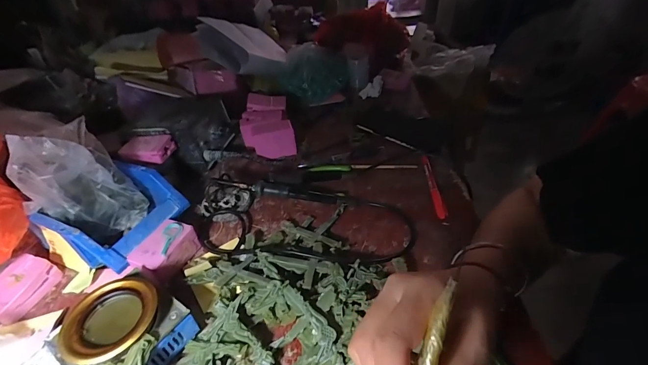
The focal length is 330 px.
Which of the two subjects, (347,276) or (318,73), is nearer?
(347,276)

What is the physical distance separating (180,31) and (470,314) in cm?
89.0

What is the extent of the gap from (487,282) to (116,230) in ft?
1.394

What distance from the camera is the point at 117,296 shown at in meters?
0.313

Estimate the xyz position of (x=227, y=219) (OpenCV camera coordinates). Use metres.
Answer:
(-0.134, 0.051, 0.458)

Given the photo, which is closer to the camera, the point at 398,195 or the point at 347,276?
the point at 347,276

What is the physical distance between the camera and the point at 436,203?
0.438 metres

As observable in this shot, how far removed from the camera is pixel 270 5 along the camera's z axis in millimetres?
1032

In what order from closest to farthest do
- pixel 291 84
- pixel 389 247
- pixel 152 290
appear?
pixel 152 290 → pixel 389 247 → pixel 291 84

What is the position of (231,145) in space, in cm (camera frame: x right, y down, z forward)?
(-17.3, -6.9, 61.3)

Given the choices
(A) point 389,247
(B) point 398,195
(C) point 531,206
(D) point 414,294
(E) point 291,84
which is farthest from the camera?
(E) point 291,84

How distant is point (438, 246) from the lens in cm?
39.8

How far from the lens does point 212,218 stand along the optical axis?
456 mm

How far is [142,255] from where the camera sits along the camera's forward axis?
1.230ft

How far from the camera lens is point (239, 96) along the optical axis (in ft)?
2.325

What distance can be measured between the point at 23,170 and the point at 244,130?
296 millimetres

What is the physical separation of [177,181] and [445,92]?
2.455 ft

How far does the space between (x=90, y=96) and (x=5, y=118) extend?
6.92 inches

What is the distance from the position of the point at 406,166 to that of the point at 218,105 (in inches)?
13.24

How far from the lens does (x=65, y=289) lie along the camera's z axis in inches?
15.43

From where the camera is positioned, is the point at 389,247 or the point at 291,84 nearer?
the point at 389,247

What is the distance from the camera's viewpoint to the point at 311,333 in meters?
0.320

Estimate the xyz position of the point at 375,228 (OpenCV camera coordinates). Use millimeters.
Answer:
(68, 60, 432)
